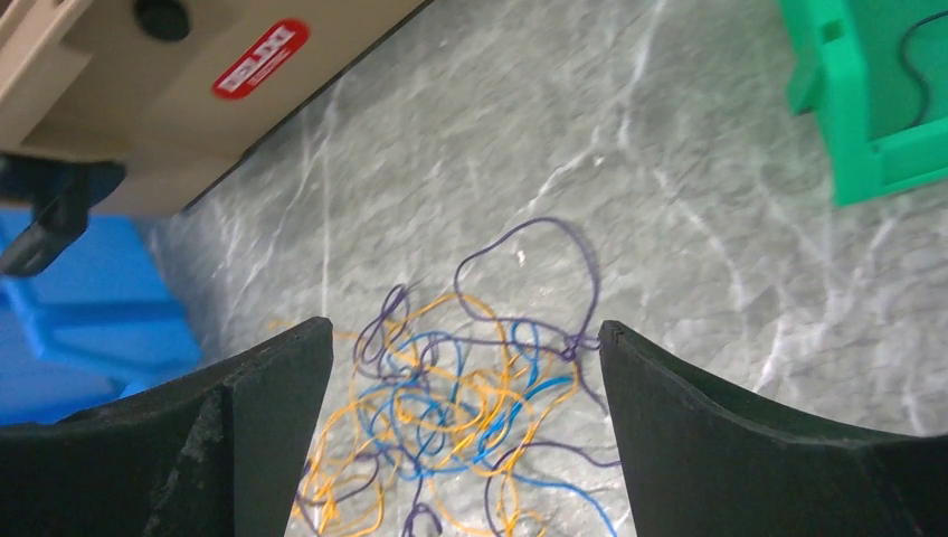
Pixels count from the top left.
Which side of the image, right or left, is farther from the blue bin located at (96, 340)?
right
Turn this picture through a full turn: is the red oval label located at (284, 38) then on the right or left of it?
left
